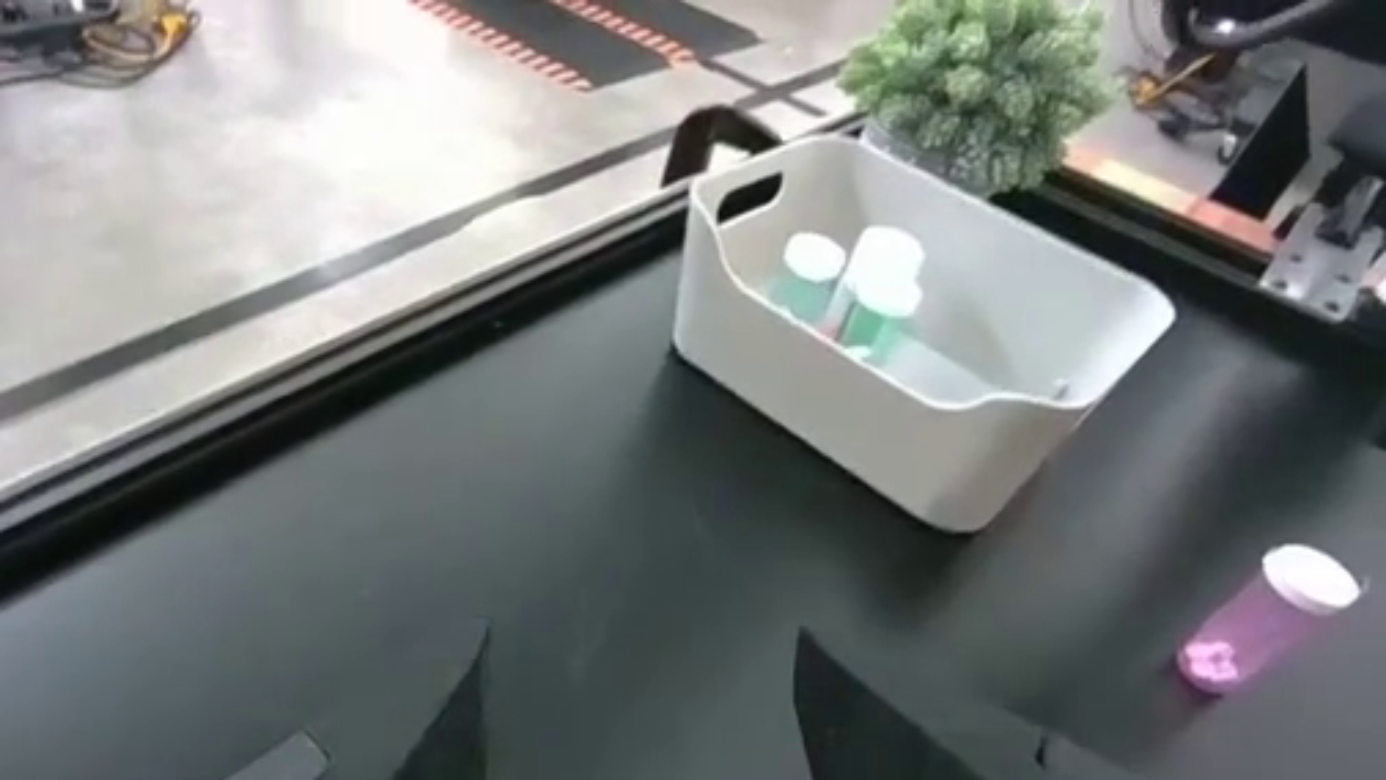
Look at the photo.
| width of the pinkish bottle seen at [1307, 589] in scene | 27 mm |
| estimated width of the white bin | 194 mm |
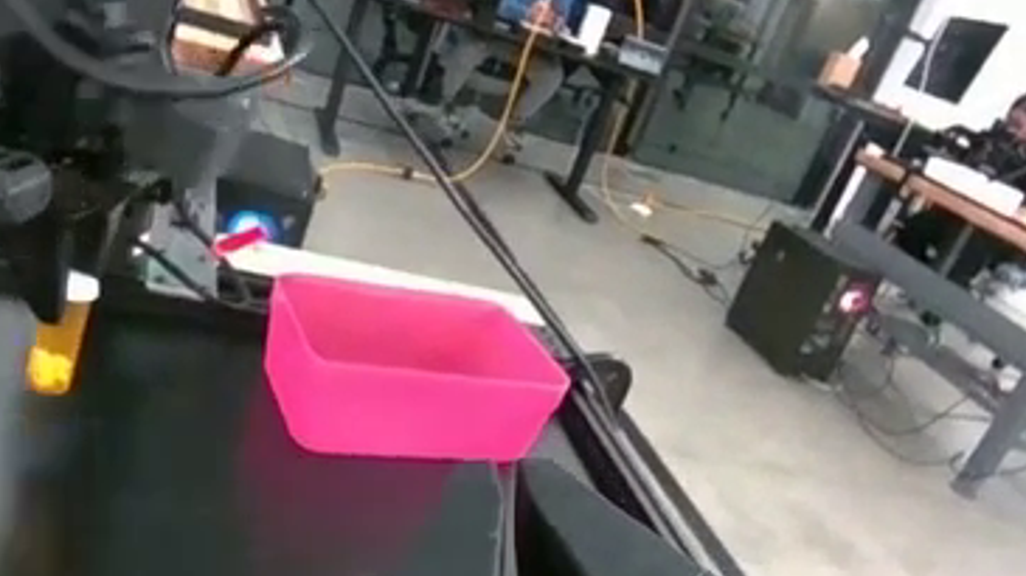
| width of the pink bin in scene | 194 mm |
